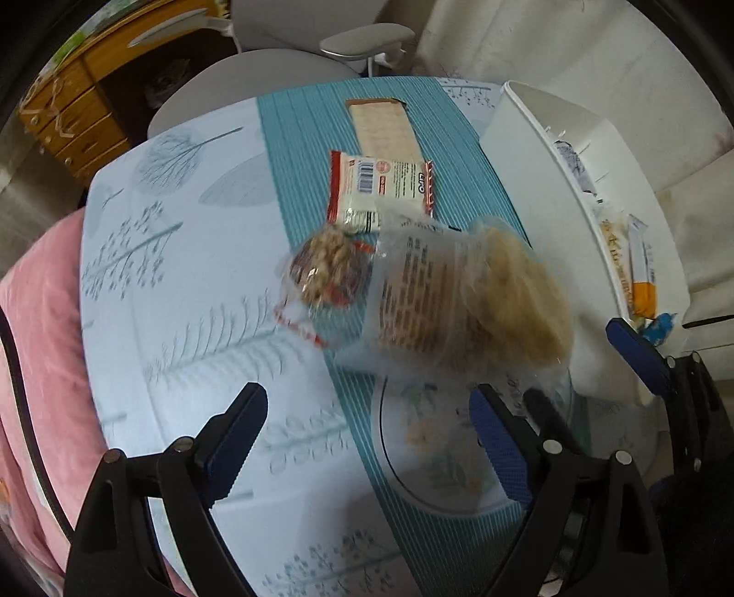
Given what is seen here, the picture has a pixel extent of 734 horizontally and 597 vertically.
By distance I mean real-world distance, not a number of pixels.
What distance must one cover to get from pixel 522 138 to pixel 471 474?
289 mm

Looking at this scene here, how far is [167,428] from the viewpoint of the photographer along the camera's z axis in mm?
166

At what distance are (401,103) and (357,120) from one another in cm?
5.7

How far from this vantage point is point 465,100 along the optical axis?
0.890 ft

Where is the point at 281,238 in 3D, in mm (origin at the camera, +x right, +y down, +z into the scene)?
(-64, -56, 205)

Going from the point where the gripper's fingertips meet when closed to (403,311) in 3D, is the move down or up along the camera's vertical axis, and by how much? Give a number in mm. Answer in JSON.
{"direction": "up", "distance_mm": 35}

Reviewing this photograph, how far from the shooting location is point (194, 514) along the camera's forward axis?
43mm

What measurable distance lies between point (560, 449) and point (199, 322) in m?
0.224

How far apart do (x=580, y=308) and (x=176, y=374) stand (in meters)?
0.329

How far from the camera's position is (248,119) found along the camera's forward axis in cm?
22.2

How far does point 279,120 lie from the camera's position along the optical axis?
0.742ft

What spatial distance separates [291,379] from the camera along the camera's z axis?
0.188 meters

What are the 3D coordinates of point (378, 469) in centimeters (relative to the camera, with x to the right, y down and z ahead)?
(0.9, 11.5, 18.4)

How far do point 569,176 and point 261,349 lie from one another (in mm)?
265

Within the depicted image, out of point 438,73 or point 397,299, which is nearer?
point 397,299

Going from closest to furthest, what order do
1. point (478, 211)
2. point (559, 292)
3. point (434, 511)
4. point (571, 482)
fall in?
point (571, 482) → point (559, 292) → point (434, 511) → point (478, 211)

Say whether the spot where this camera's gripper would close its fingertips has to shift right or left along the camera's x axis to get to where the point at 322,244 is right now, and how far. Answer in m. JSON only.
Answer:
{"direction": "left", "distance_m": 0.028}

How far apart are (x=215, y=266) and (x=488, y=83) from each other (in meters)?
0.443

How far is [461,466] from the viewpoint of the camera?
0.192 metres

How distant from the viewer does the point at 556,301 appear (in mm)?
155

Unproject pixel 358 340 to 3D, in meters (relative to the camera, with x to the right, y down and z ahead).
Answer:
(-0.004, 0.018, 0.175)

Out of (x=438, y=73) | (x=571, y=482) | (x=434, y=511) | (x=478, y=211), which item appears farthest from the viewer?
(x=438, y=73)

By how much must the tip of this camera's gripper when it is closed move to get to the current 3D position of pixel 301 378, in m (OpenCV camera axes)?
(-0.045, 0.011, 0.058)

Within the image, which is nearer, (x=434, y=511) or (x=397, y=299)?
(x=397, y=299)

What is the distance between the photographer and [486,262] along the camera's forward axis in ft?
0.511

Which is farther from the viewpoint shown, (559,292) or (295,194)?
(295,194)

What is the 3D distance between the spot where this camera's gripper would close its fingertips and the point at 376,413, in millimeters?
72
